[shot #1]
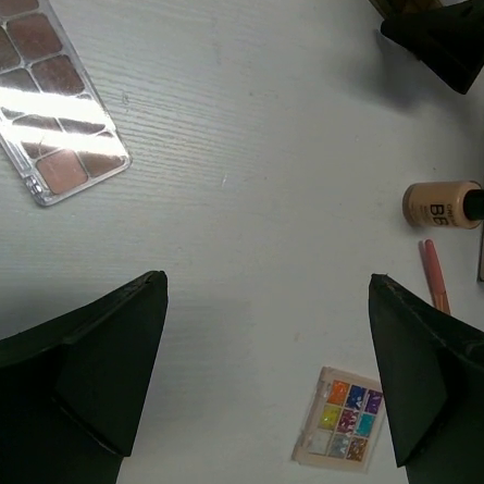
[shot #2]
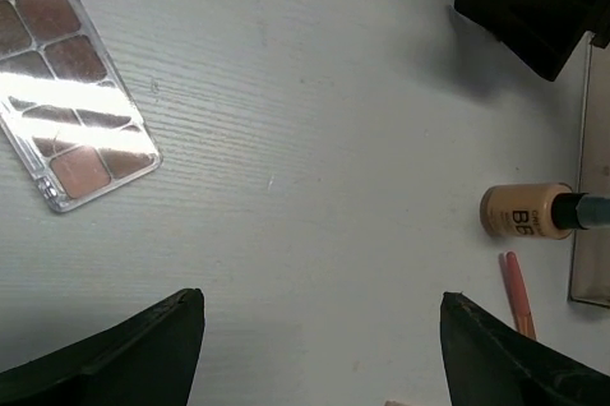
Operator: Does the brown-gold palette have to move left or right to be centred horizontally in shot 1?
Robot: Right
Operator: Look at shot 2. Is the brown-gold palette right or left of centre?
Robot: Left
